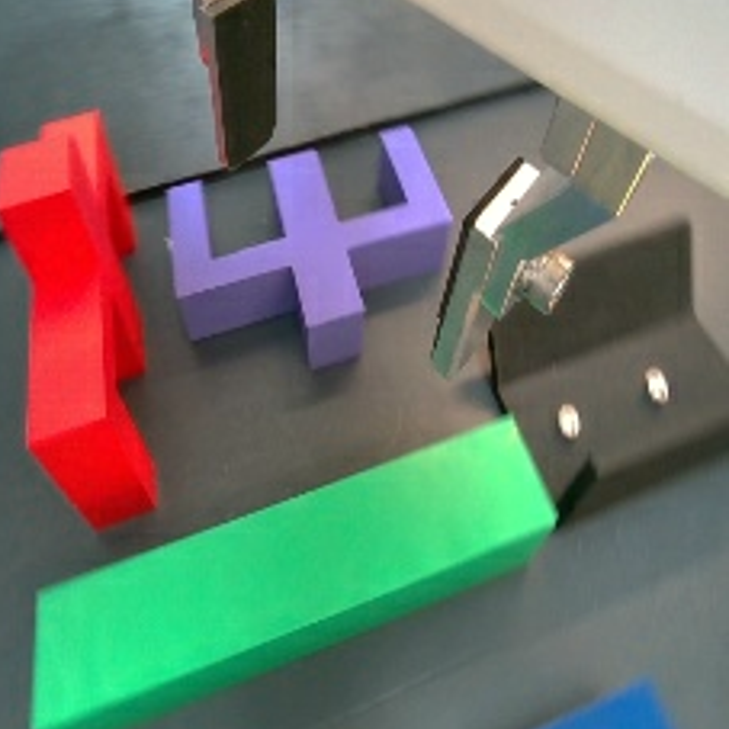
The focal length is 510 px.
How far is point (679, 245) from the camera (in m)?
0.27
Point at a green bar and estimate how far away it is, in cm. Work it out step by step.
Pixel: (126, 643)
Edges: (37, 676), (543, 488)
Apparent span = sqrt((543 - 37)**2 + (676 - 488)**2) = 540 px
Real span ~ 19.8 cm
Depth = focal length * real span / apparent span = 510 * 19.8 / 540 = 18.7 cm
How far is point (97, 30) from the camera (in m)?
0.32
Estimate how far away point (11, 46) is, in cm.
31.5
